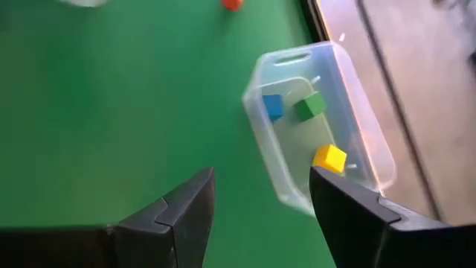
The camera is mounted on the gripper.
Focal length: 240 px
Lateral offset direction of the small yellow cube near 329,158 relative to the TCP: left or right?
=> Right, as far as I can tell.
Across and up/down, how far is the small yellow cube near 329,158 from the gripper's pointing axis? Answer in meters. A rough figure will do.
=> It's 0.11 meters to the right and 0.09 meters down in the gripper's frame.
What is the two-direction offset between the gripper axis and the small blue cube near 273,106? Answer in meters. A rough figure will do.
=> The sideways and vertical offset from the gripper's axis to the small blue cube near 273,106 is 0.03 meters to the right and 0.02 meters down.
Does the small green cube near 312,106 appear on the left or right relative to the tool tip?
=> Right.
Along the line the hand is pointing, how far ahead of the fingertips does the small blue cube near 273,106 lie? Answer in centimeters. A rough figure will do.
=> Around 22 centimeters forward.
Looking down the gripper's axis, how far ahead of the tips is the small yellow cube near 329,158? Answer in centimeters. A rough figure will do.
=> About 20 centimeters.
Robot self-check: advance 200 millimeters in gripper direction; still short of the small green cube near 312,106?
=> Yep
